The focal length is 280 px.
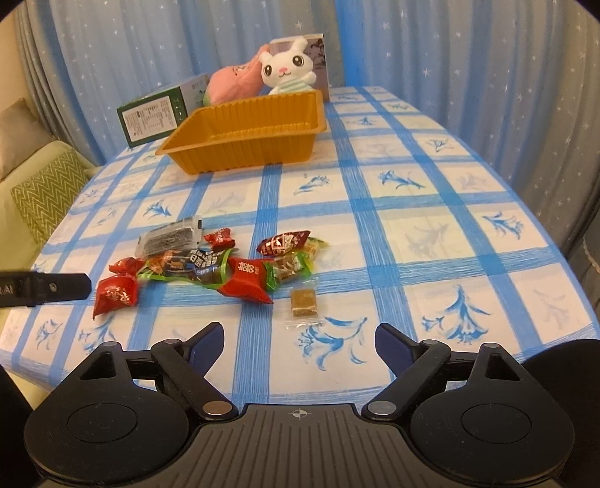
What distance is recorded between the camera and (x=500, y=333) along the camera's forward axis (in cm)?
18.9

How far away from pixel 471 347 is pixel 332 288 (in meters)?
0.13

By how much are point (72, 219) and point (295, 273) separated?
493 mm

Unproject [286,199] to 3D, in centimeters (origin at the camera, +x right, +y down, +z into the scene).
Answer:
(-1.7, -7.7, 35.6)

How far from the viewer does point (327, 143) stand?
0.46m

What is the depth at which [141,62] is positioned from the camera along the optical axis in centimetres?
78.9

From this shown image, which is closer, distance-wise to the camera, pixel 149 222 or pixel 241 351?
pixel 241 351

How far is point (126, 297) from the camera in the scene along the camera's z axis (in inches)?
9.75

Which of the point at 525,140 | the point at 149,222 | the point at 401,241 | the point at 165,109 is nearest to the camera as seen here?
the point at 401,241

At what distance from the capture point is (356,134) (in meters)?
0.47

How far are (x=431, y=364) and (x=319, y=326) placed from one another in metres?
0.16

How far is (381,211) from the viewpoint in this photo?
316 mm

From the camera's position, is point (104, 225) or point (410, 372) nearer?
point (410, 372)

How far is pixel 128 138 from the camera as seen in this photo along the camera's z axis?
0.62m

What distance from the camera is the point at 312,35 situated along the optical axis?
54.2cm

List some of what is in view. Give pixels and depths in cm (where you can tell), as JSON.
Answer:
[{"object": "bench", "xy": [412, 210], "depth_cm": 31.2}, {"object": "orange tray", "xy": [247, 131]}, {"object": "snacks", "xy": [210, 262], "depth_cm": 26.8}]

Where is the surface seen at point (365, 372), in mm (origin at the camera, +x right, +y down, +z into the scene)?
(48, 83, 192)

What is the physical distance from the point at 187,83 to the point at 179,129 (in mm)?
267
